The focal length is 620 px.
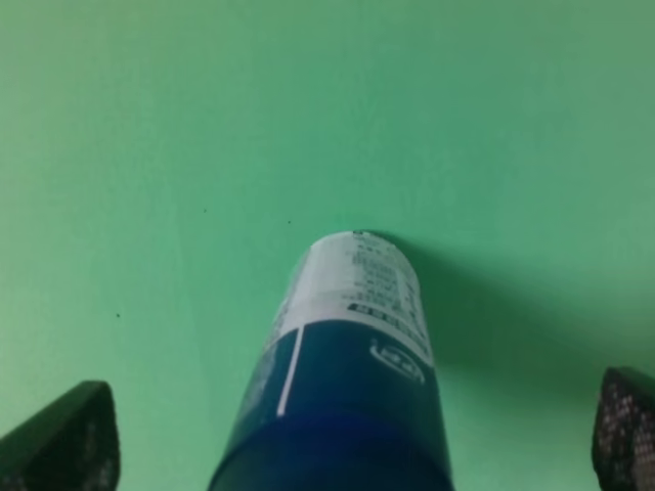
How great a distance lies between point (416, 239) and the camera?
9.91 inches

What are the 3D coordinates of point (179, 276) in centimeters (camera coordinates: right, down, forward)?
(-6.4, 1.3, 26.5)

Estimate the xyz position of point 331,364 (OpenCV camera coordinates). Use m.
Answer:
(0.000, 0.026, 0.138)

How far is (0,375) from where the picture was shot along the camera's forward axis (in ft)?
0.925

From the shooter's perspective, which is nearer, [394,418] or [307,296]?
[394,418]

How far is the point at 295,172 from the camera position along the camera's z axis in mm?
251

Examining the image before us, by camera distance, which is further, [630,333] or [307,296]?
[630,333]

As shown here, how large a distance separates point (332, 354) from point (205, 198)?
133mm

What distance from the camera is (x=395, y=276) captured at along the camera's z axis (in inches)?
8.15

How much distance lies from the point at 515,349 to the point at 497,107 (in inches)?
3.83

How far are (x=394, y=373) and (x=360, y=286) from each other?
0.155 feet

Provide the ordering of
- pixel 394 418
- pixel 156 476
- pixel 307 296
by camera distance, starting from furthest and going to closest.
1. pixel 156 476
2. pixel 307 296
3. pixel 394 418

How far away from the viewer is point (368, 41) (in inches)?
9.40

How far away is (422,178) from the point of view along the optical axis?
247 mm

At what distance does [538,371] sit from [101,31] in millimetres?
222

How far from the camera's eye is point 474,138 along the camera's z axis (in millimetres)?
242

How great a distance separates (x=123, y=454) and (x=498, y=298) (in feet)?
0.591

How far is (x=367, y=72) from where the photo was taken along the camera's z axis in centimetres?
24.1

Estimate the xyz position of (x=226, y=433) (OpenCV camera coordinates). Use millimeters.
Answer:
(-46, 83, 278)

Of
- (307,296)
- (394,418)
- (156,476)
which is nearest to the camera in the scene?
(394,418)

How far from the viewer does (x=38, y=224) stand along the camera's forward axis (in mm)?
266

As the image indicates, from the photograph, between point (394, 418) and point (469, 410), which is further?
point (469, 410)
